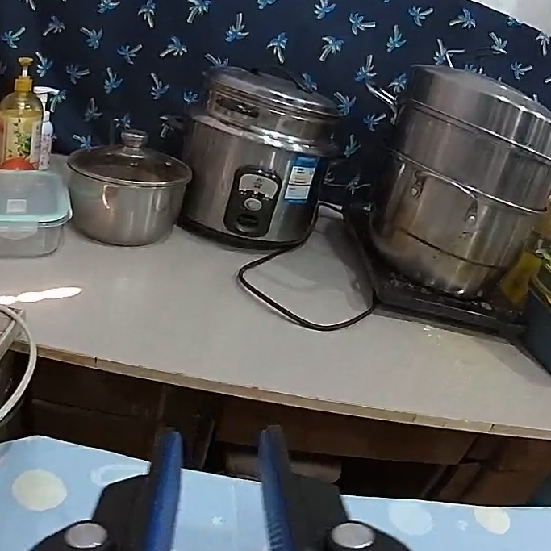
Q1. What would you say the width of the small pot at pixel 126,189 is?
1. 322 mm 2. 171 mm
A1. 2

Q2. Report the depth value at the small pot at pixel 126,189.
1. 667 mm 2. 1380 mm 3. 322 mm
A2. 1

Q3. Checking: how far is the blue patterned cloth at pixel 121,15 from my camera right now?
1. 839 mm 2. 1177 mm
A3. 1

